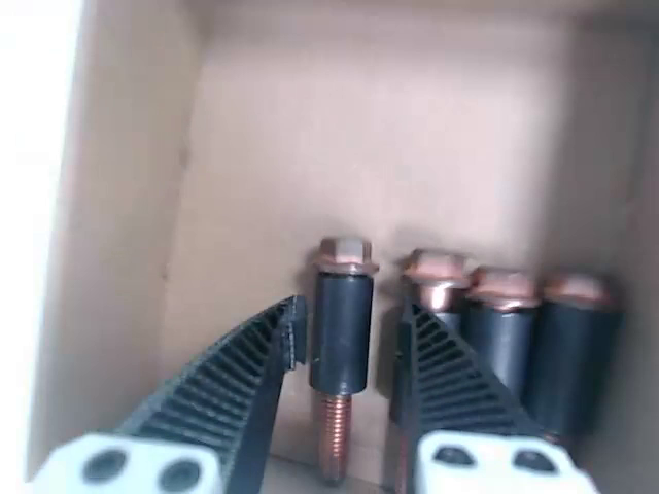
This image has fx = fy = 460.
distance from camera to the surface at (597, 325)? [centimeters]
11.5 cm
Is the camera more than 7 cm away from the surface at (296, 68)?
yes
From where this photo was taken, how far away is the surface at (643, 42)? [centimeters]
13.0 cm
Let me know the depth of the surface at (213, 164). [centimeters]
16.1 cm
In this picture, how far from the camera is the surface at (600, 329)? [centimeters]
11.5 cm
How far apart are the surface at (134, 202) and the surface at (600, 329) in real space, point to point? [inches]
5.5 in
